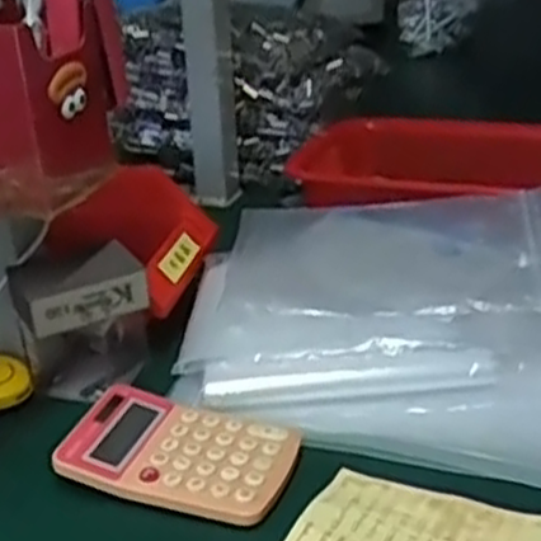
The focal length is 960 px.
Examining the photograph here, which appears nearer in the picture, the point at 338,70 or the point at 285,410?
the point at 285,410

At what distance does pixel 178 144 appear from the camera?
87.0 centimetres

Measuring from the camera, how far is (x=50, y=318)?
522 mm

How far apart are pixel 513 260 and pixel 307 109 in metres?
0.279

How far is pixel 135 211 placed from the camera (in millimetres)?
675

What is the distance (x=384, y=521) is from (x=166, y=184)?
0.302 m

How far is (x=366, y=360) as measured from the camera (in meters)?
0.535

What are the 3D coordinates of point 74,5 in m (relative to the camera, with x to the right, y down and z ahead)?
(-0.103, -0.138, 0.515)

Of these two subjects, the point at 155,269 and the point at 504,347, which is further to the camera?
the point at 155,269

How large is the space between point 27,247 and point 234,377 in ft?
0.456

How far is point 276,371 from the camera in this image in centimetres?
53.7

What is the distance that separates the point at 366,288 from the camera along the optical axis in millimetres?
563

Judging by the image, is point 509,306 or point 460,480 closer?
point 460,480

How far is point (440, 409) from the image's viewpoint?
0.520m

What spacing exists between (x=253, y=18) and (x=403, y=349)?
39.7 centimetres

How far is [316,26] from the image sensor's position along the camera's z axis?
0.848 metres

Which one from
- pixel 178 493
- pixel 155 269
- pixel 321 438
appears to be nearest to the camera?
pixel 178 493

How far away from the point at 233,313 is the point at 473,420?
154 millimetres

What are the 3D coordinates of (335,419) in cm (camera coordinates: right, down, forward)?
(3.6, 8.2, 52.7)

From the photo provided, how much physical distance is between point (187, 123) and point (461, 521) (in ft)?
1.628

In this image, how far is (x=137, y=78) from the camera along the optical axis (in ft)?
2.834

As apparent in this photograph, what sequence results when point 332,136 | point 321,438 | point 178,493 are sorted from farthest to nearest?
point 332,136 > point 321,438 > point 178,493

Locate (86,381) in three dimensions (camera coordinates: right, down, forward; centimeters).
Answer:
(-11.0, 6.6, 56.9)
